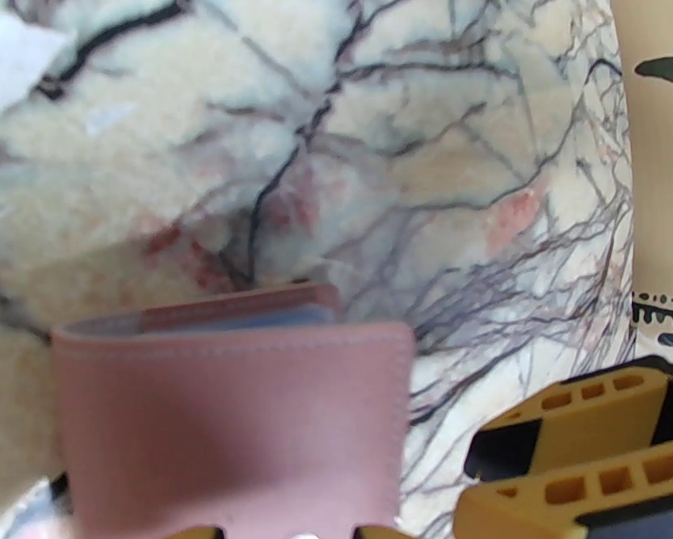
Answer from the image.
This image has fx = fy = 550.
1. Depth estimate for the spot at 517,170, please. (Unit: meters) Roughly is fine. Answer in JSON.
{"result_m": 0.24}
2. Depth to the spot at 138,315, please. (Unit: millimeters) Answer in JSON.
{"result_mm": 111}
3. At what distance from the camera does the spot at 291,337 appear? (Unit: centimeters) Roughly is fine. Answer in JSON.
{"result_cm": 10}
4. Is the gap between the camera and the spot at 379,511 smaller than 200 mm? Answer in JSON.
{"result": true}
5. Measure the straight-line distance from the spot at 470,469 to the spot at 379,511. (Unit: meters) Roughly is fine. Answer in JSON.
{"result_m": 0.05}
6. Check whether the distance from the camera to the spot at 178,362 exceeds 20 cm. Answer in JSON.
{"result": false}
